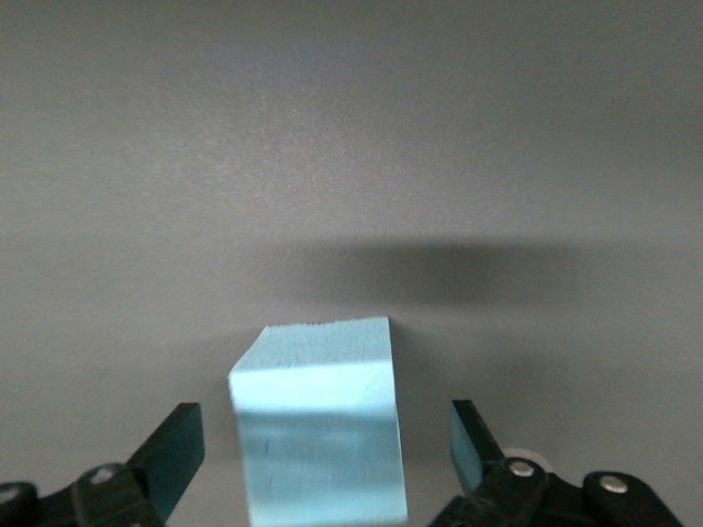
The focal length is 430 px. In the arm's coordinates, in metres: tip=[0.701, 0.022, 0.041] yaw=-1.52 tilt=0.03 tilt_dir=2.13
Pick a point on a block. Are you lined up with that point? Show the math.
Block: at (319, 435)
Spot straight below the gripper: (328, 429)
Error right in the image ≈ -0.001 m
Error up in the image ≈ 0.007 m
Image right, in the arm's axes = (cos(yaw), sin(yaw)) = (cos(-1.52), sin(-1.52)) = (0.051, -0.999)
Image up, in the arm's axes = (-sin(yaw), cos(yaw)) = (0.999, 0.051)
Move = error right * image right + error up * image up = -0.001 * (0.051, -0.999) + 0.007 * (0.999, 0.051) = (0.007, 0.001) m
New position = tip + move = (0.701, 0.022) + (0.007, 0.001) = (0.708, 0.023) m
Length of the move = sqrt(0.007^2 + 0.001^2) = 0.007 m
Lined up (within 0.02 m)? 0.007 < 0.02, so yes
